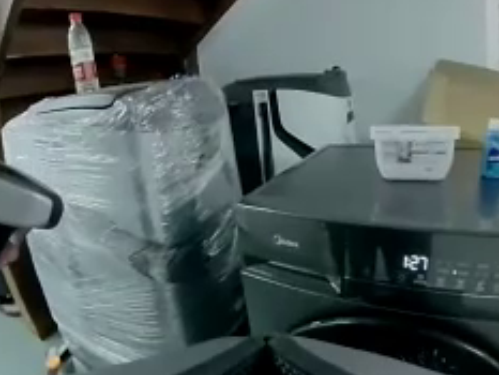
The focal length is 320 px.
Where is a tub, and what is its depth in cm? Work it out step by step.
Location: (416, 153)
Opposite edges: (375, 153), (452, 153)
Size in the image = 452 - 375 = 77 px
Real size ≈ 14.6 cm
Distance = focal length × real size / size in the image = 320 × 14.6 / 77 = 60.7 cm
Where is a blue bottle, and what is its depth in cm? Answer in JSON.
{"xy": [497, 153], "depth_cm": 54.6}
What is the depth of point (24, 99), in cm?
129.8
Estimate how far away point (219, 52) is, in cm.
201.3
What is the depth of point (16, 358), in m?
1.185
